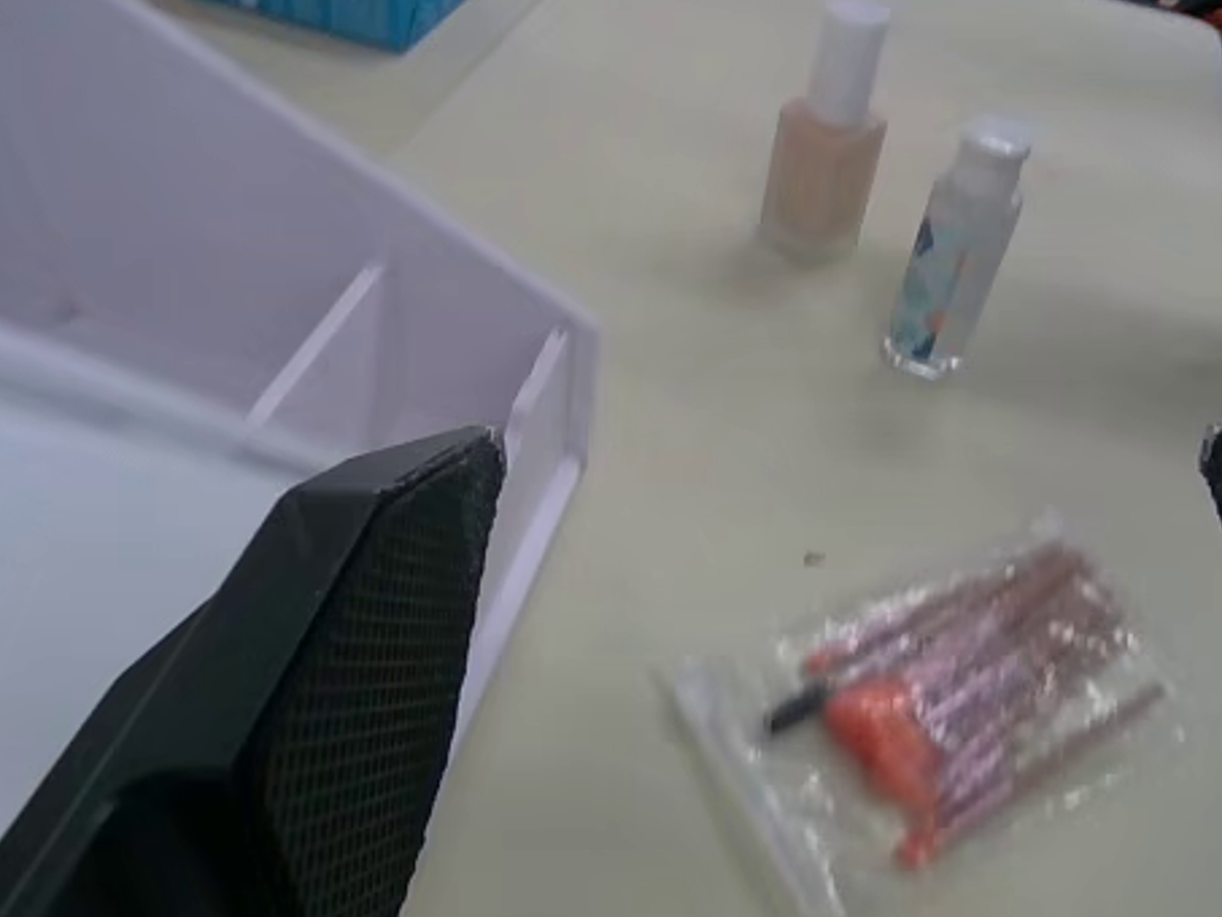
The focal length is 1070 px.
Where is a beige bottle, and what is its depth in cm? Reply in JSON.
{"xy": [829, 136], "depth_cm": 41.5}
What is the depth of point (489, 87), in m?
0.517
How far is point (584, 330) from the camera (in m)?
0.302
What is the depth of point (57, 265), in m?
0.298
